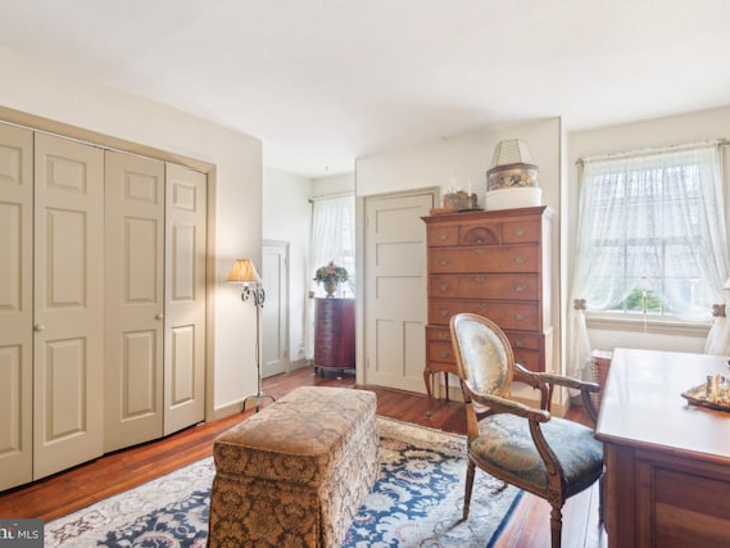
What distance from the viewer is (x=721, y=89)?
9.00 ft

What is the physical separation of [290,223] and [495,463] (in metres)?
4.03

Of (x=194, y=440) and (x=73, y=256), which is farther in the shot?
(x=194, y=440)

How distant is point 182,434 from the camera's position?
3.05 m

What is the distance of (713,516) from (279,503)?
1483mm

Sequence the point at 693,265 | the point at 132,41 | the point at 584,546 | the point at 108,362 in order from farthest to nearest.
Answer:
the point at 693,265, the point at 108,362, the point at 132,41, the point at 584,546

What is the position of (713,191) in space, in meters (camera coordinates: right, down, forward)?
(2.83, -0.67, 3.04)

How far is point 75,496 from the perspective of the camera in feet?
7.16

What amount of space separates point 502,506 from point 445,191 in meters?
2.75

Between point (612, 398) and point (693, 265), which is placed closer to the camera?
point (612, 398)

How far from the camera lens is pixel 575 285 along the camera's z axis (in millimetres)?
3569

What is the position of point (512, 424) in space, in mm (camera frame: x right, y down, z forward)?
(736, 749, 1871)

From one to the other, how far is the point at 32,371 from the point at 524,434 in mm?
2824

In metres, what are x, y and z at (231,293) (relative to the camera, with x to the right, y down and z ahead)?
(-1.24, 0.18, 3.48)

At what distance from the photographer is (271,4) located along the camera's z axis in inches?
74.5

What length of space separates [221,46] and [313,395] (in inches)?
84.3

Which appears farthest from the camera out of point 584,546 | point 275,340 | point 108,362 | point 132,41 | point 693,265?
point 275,340

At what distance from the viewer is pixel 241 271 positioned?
324 cm

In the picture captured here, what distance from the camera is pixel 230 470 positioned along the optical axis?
169 cm

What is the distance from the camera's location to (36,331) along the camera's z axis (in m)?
2.31

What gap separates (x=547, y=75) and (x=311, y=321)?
3.93m

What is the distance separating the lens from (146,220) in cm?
284

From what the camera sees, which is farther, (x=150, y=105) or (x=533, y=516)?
(x=150, y=105)
